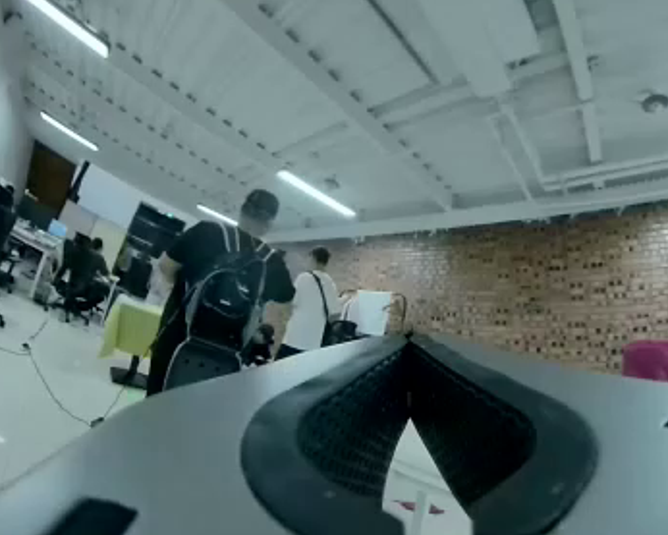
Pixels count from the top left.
**Question:** Need depth of point (475, 112) from the camera. [metres] Tell me briefly.
**Answer:** 2.01 metres from the camera.

**Question:** Need the closer of point (611, 170) and point (452, 221) to the camera. Answer in a sentence.
**Answer:** Point (611, 170) is closer to the camera.

**Question:** What's the z-distance of point (329, 238) from the camera? [metres] Answer in a sentence.
**Answer:** Point (329, 238) sits about 5.18 metres away.

**Question:** Determine whether point (257, 140) is located at a distance greater than 5 metres from the camera. Write 1 for yes and 0 for no.
**Answer:** 0

**Question:** Checking: how far is point (130, 145) from my camera right now? [metres] Tell me briefly.
**Answer:** 4.85 metres or so.

**Question:** Range to point (636, 253)? [metres] Tell me briefly.
**Answer:** 1.81 metres, roughly.

